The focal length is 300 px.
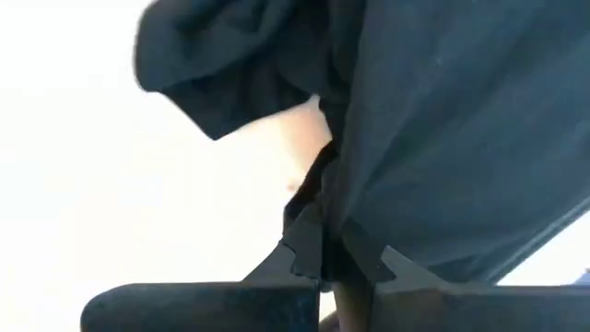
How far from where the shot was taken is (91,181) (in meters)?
0.153

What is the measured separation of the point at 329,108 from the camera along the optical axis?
0.165 meters

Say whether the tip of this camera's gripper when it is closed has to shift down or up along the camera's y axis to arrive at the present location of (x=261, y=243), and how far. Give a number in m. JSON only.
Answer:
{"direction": "down", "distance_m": 0.031}

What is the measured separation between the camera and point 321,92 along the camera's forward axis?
0.152 meters

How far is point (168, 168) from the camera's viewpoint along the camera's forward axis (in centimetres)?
16.2

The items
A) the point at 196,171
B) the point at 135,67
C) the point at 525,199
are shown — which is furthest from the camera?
the point at 525,199

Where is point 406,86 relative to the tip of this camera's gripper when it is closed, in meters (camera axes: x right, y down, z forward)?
(0.037, -0.055, 0.023)

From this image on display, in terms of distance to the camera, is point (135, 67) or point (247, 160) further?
point (247, 160)

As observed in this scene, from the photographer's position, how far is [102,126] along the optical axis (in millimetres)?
146

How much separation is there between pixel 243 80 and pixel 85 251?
129 mm

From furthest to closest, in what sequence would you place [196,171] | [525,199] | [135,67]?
[525,199] > [196,171] > [135,67]

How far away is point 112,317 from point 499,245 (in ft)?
0.882

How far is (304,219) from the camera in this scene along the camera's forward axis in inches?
3.61

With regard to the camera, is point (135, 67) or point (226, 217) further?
point (226, 217)

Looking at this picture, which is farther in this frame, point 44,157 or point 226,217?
point 226,217

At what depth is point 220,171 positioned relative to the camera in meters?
0.172

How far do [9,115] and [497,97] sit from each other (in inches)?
9.94

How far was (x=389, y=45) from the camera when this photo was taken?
12.1 cm

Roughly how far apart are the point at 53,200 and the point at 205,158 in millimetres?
78

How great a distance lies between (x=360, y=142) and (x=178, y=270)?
14.5 centimetres

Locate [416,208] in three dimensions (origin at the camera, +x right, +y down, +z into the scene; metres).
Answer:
(0.076, 0.026, 0.190)

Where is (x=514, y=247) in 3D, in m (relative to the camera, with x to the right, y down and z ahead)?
(0.177, 0.064, 0.242)

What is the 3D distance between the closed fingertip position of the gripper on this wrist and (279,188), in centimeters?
8.0

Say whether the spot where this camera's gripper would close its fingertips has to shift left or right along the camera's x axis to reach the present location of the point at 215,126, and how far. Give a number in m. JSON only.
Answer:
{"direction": "left", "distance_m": 0.053}

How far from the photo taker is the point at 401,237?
0.644 feet

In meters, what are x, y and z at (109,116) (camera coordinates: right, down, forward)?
(-0.092, -0.026, 0.146)

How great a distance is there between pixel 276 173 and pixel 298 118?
0.118 ft
